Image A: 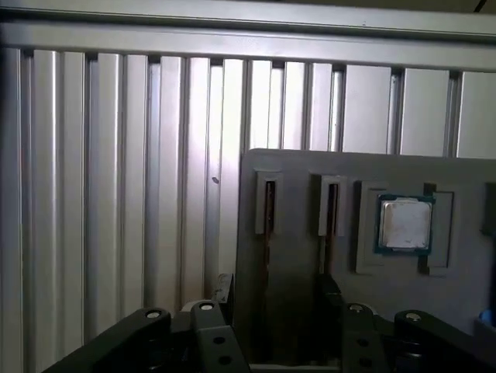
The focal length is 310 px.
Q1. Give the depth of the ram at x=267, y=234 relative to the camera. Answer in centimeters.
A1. 19.2

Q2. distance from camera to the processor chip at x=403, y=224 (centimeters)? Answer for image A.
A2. 18.7

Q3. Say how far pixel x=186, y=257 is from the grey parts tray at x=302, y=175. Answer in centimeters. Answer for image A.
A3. 9.3

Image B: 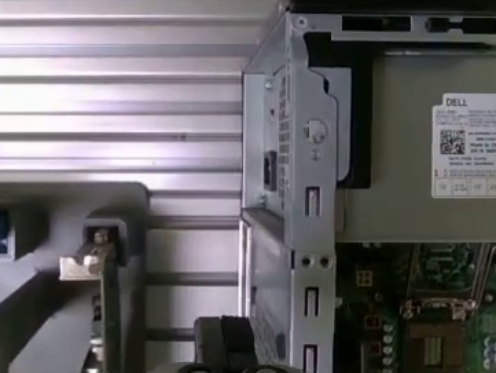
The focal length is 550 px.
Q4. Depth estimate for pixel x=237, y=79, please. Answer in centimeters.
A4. 37.4

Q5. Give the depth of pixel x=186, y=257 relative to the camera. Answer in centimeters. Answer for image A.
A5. 20.2

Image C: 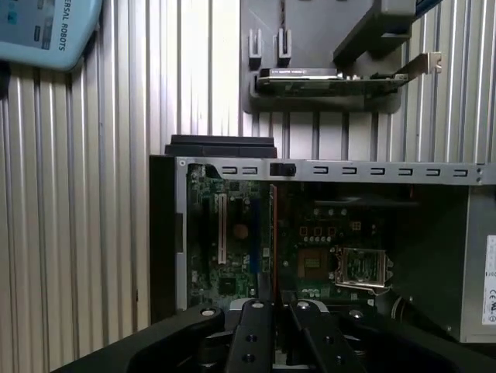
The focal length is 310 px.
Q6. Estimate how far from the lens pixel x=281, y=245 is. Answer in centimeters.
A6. 39.1

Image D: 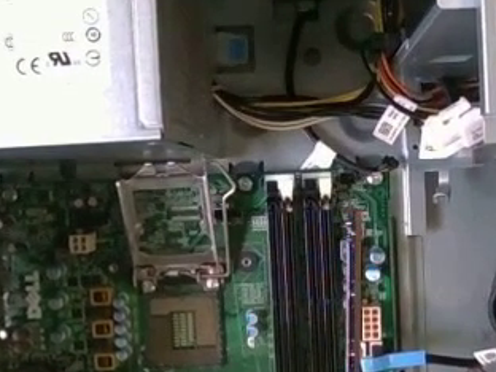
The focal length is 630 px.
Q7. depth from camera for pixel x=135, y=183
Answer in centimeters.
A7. 33.5

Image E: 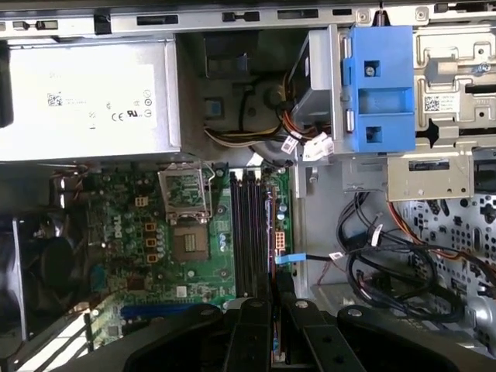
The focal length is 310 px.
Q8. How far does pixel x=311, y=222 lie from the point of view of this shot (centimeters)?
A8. 37.4

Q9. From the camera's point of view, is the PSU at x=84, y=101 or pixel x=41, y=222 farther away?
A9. pixel x=41, y=222

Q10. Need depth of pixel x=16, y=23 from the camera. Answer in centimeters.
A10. 19.8

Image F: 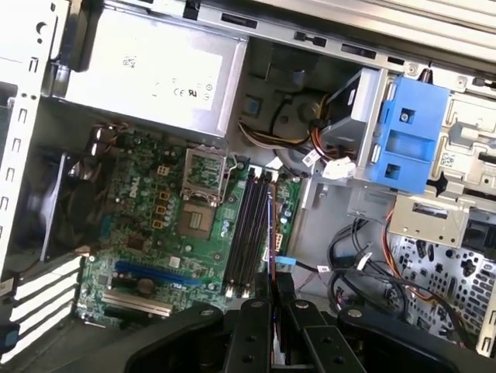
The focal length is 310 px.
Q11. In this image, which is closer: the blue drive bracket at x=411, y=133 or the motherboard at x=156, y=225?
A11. blue drive bracket

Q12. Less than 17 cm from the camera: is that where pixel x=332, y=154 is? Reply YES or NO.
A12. NO

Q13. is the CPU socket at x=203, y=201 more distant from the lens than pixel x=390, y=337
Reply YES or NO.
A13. YES

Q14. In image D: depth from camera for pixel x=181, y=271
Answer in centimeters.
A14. 34.9

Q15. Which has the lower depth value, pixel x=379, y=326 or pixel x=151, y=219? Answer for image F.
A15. pixel x=379, y=326

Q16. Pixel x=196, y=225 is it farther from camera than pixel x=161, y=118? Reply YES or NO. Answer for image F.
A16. YES

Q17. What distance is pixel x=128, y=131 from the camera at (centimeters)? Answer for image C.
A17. 39.1

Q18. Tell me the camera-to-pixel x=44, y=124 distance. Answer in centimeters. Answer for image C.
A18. 38.8

